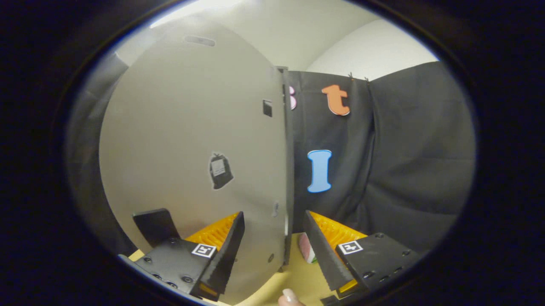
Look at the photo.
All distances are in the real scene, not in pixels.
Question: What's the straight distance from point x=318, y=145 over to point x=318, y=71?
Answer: 139.4 cm

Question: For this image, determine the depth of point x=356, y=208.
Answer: 82.3 cm

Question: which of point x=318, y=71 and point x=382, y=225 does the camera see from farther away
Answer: Point x=318, y=71

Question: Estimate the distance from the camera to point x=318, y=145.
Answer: 78.2 cm

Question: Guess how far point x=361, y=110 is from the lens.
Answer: 73.8 cm

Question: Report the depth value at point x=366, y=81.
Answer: 72.9 cm

